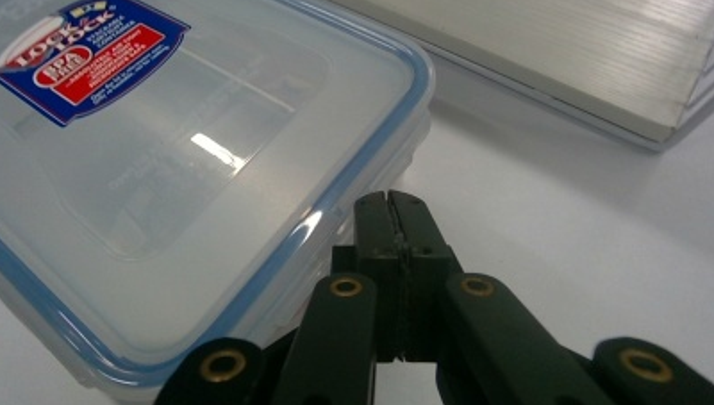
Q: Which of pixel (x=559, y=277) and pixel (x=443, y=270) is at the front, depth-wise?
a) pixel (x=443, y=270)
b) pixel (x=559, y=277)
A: a) pixel (x=443, y=270)
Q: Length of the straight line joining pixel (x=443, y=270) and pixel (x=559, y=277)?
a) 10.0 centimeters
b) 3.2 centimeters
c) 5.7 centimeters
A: a) 10.0 centimeters
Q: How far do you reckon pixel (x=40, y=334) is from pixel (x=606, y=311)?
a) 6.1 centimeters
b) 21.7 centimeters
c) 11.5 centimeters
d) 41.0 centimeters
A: b) 21.7 centimeters
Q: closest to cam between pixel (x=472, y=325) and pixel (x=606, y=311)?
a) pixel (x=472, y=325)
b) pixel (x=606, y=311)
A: a) pixel (x=472, y=325)
